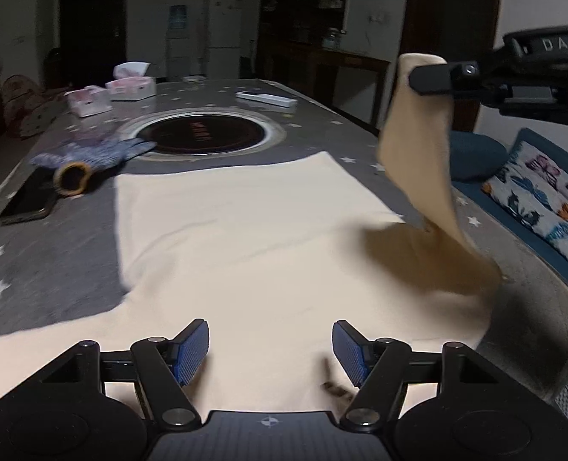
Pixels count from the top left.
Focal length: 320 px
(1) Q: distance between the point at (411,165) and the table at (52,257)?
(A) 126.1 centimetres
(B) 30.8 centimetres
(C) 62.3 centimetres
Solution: (B) 30.8 centimetres
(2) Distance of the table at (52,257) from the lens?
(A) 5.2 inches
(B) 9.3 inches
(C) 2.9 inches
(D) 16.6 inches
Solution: (B) 9.3 inches
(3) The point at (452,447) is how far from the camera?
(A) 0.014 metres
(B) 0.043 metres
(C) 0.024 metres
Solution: (B) 0.043 metres
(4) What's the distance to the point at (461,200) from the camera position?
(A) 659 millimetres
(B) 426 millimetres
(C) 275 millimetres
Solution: (B) 426 millimetres
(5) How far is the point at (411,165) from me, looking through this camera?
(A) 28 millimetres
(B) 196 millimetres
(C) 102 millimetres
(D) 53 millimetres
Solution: (B) 196 millimetres
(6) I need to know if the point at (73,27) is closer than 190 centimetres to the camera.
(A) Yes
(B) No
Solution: (B) No
